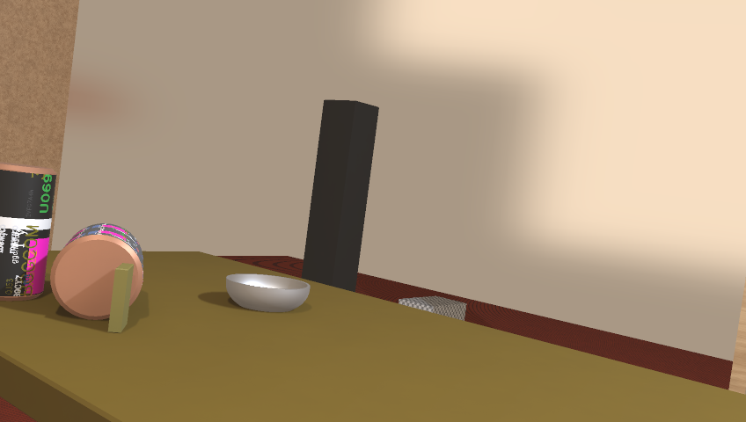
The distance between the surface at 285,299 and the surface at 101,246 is 199 millimetres.
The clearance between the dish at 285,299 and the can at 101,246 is 87 millimetres.
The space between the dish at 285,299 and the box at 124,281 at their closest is 140 millimetres.
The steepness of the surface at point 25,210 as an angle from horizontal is 90 degrees.
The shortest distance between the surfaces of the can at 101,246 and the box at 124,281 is 5 millimetres.
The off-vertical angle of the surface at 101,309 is 0 degrees.
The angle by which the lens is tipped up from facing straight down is 88 degrees.
